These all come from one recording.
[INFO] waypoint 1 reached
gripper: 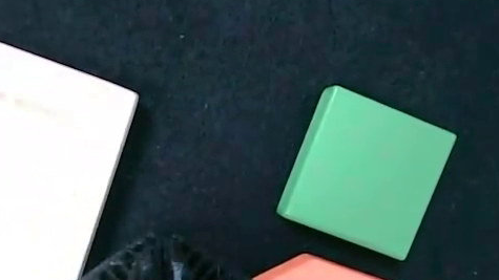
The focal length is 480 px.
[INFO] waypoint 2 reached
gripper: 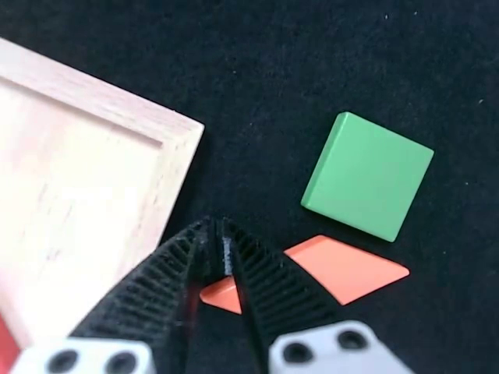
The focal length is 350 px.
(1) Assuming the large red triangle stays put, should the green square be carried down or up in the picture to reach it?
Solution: Down
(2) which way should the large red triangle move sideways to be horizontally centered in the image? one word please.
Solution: Left
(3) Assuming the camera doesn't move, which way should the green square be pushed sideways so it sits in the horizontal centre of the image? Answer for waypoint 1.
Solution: Left
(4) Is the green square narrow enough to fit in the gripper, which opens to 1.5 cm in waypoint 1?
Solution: Nope
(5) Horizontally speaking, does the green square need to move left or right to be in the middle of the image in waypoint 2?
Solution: Left
